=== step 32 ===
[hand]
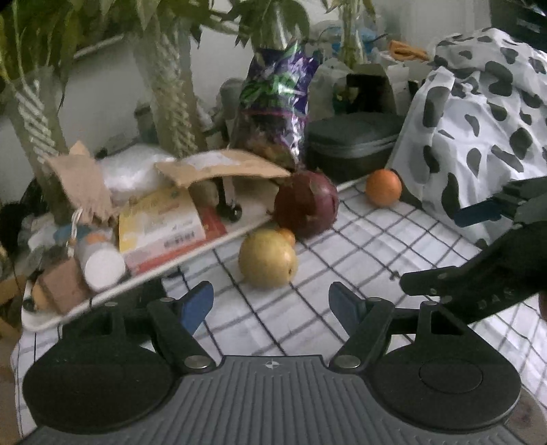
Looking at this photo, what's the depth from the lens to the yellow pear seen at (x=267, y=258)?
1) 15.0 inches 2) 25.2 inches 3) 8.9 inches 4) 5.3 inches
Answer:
3)
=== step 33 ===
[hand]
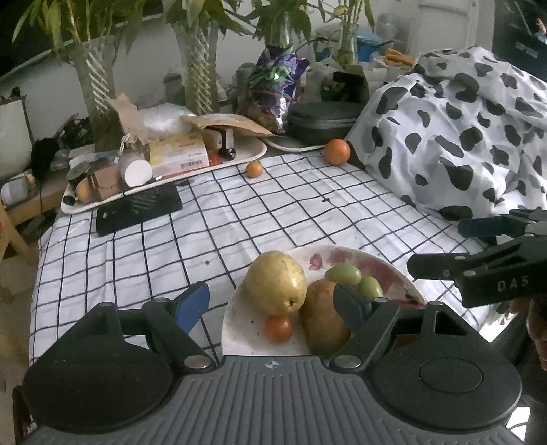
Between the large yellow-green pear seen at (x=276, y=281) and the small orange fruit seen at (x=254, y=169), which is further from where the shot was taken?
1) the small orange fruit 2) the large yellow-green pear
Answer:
1)
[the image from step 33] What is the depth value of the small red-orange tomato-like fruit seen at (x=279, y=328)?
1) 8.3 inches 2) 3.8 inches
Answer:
1)
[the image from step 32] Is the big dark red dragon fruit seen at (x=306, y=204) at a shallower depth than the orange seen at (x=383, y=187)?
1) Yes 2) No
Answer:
1)
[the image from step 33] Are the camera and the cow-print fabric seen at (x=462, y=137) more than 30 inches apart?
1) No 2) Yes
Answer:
1)
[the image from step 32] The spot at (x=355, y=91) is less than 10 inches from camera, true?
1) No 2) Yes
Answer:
1)
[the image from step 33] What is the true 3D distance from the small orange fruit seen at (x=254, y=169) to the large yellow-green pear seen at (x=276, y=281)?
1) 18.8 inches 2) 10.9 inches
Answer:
2)
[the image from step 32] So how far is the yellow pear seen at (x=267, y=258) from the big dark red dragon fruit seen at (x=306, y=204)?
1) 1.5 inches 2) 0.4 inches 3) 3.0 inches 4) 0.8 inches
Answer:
3)
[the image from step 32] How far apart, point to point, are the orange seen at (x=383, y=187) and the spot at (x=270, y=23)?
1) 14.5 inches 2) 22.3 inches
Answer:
1)
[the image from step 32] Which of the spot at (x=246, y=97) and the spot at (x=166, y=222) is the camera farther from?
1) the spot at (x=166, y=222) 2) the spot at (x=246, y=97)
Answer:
2)
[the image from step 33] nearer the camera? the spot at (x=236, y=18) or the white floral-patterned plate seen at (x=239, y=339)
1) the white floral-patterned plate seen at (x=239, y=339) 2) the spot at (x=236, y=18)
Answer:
1)
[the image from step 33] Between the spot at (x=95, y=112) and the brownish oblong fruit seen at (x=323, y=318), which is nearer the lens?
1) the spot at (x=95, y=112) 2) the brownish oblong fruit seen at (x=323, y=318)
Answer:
2)
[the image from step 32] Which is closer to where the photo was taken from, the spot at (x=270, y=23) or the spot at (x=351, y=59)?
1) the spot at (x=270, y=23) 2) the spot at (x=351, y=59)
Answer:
1)
